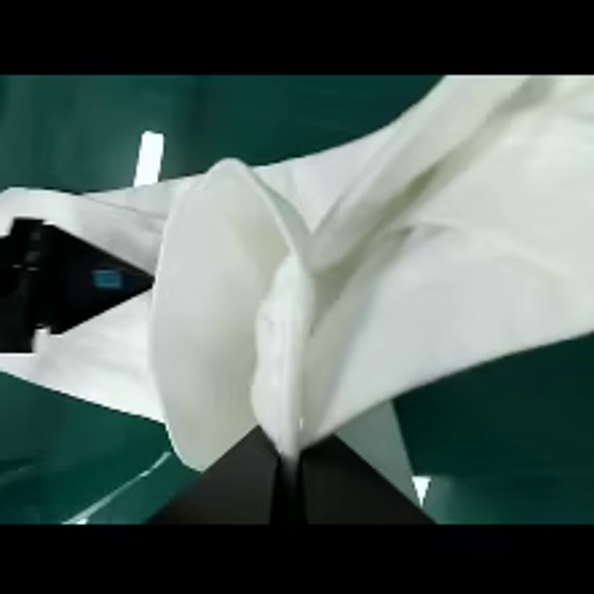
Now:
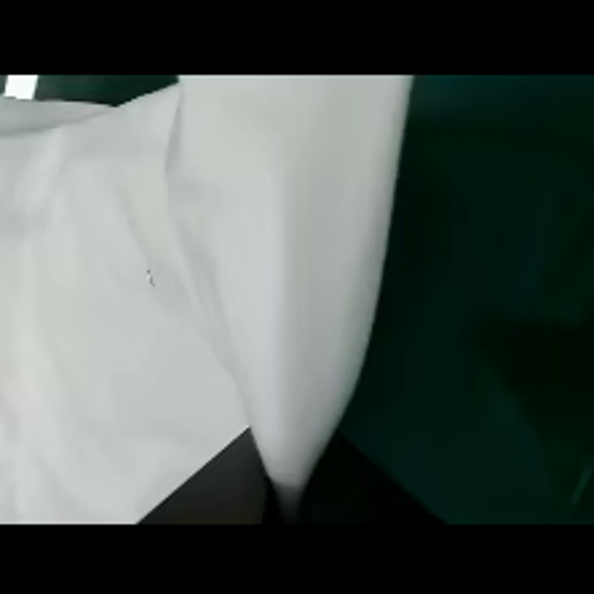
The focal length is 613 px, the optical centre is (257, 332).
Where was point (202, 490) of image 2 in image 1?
on the gripper
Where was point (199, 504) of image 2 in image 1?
on the gripper
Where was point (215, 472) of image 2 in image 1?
on the gripper
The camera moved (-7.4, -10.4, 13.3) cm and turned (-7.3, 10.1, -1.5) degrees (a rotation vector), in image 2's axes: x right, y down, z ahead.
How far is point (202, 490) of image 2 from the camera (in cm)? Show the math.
Match in image 1: it moves with the camera, so can't triangulate
Depth by eye ≈ 11.7 cm
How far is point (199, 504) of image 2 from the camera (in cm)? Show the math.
Match in image 1: it moves with the camera, so can't triangulate
Depth by eye ≈ 11.2 cm
